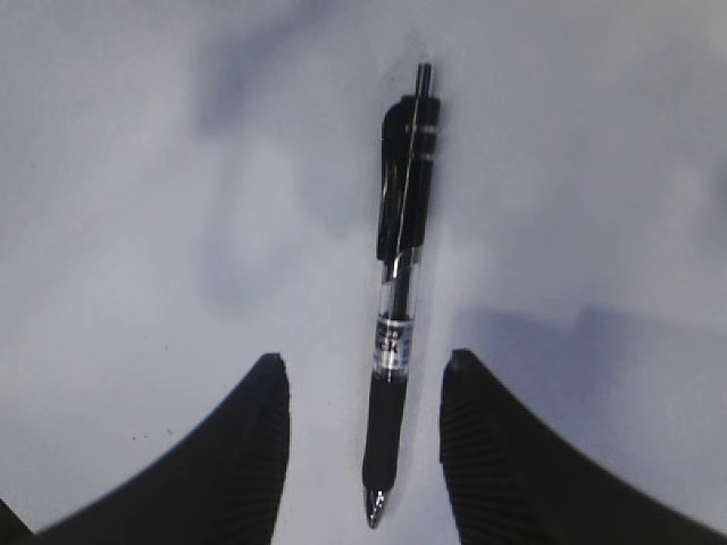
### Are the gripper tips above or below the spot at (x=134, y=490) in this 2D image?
above

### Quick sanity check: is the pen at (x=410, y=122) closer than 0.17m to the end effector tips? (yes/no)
yes

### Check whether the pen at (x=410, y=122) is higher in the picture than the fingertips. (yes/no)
yes

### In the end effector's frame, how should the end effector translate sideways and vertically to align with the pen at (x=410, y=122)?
0.016m right / 0.040m up

